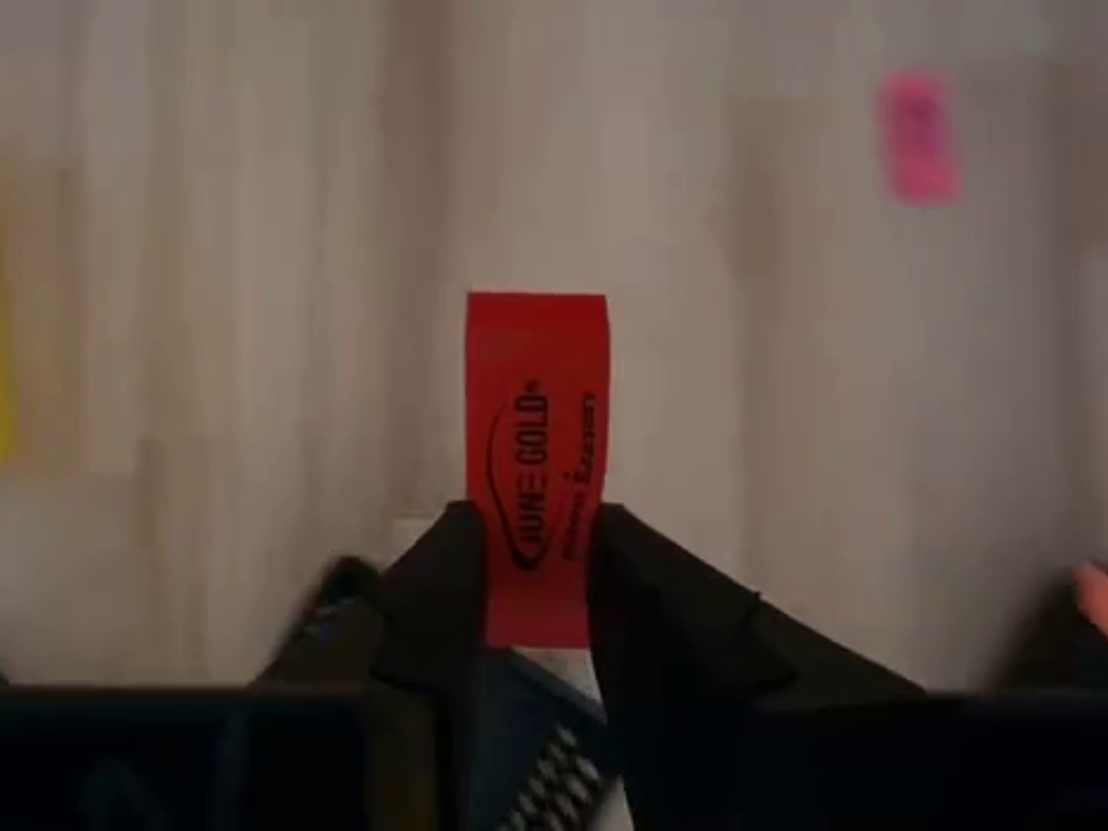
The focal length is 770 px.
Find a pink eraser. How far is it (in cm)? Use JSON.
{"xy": [915, 109], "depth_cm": 30.3}
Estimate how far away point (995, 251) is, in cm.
30.3
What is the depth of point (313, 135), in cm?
29.6
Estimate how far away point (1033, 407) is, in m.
0.30
